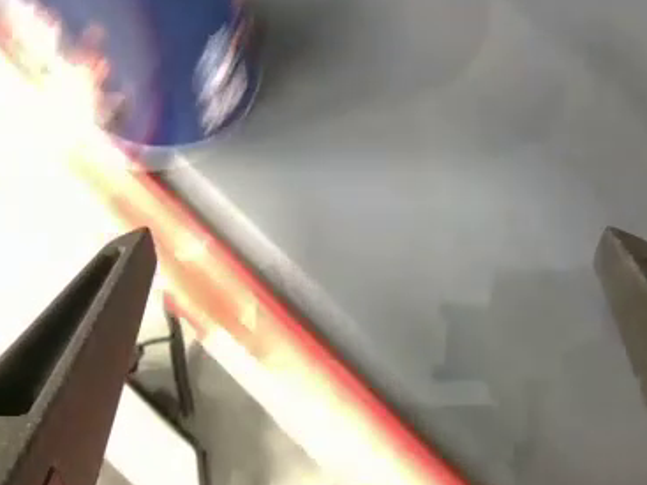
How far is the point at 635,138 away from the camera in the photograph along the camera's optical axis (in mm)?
202

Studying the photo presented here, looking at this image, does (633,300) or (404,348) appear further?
(404,348)

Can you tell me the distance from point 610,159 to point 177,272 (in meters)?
0.154

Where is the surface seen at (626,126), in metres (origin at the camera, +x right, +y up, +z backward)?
(0.106, 0.040, -0.203)

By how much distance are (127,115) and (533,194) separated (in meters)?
0.131

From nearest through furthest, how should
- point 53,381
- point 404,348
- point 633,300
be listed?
point 53,381 → point 633,300 → point 404,348

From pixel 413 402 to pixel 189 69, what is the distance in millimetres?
116

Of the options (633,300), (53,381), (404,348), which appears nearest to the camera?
(53,381)

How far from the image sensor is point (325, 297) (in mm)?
180

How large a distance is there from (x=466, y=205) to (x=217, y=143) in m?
0.084

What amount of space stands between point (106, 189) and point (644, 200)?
183 mm

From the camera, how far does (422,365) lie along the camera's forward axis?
17.6 centimetres

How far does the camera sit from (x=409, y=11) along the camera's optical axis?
21.2cm

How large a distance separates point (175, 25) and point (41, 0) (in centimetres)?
3.1

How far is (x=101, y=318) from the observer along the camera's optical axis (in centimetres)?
9.6

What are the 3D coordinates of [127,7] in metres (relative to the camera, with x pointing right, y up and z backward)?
(-0.043, 0.052, -0.131)

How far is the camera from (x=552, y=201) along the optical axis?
0.194 meters

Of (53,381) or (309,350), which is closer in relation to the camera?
(53,381)

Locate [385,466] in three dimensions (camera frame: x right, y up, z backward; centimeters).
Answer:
(2.0, -7.1, -18.0)

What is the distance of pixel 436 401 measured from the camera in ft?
0.569

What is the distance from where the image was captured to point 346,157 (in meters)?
0.195

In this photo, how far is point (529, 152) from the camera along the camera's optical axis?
19.9cm

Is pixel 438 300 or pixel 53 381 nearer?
pixel 53 381
